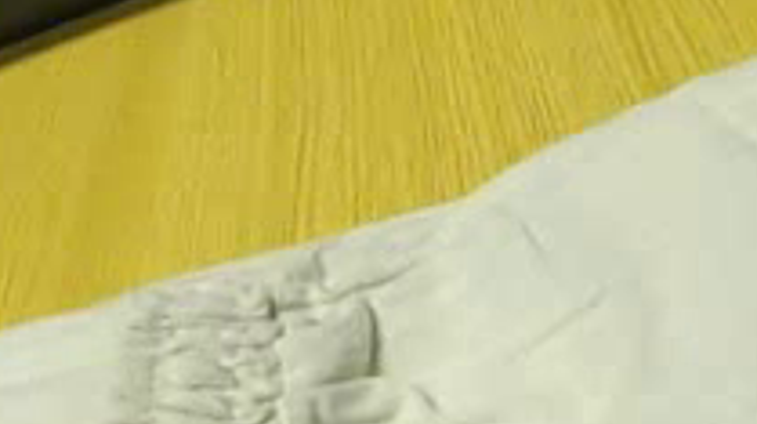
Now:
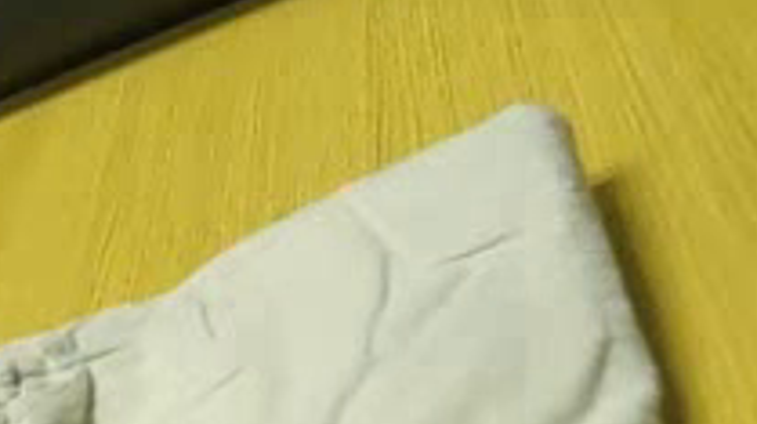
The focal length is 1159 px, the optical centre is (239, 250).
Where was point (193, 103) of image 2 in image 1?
[376, 9]
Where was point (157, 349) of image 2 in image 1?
[456, 276]
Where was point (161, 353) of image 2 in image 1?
[463, 280]
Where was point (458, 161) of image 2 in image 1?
out of view
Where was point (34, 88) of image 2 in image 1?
out of view
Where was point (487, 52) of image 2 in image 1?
out of view
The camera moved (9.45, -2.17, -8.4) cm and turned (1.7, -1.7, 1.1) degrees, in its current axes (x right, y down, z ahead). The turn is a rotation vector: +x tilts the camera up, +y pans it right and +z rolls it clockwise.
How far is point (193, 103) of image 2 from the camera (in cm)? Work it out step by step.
In image 1: (376, 9)
Lens distortion: too large to triangulate
Depth ≈ 57.5 cm
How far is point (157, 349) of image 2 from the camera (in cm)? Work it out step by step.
In image 1: (456, 276)
Lens distortion: too large to triangulate
Depth ≈ 38.2 cm
